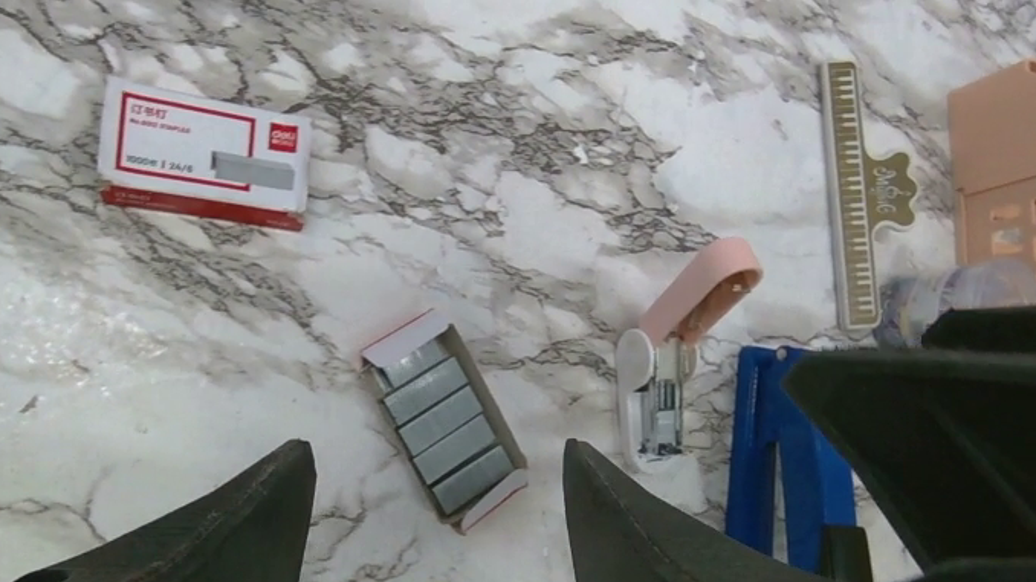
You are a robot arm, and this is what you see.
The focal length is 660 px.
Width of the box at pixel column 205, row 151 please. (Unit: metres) Approximately 0.040 m
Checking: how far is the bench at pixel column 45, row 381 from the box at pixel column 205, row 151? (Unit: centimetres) Approximately 9.4 cm
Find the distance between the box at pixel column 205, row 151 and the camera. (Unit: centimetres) Approximately 22.7 cm
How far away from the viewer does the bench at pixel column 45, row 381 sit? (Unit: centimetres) Approximately 21.9 cm
